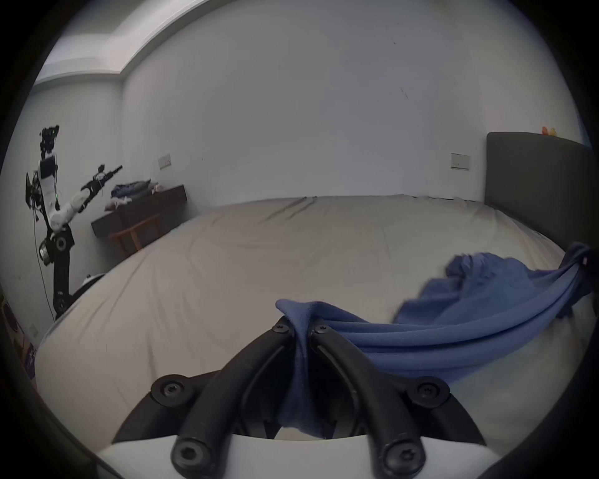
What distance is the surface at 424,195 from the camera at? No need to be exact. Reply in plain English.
The surface at 424,195 lies at roughly 913 mm from the camera.
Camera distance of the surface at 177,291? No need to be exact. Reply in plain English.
The surface at 177,291 lies at roughly 356 mm from the camera.
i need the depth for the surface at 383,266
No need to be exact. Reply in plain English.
In camera coordinates, the surface at 383,266 has a depth of 369 mm.
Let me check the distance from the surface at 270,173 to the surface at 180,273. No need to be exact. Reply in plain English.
The actual distance between the surface at 270,173 and the surface at 180,273 is close to 812 mm.
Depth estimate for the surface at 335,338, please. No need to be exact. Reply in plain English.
In this image, the depth of the surface at 335,338 is roughly 77 mm.
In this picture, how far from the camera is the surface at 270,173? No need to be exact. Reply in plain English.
In this image, the depth of the surface at 270,173 is roughly 1042 mm.
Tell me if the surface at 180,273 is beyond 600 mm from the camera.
Nope
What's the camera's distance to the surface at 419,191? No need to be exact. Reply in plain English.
The camera sees the surface at 419,191 at a depth of 913 mm.
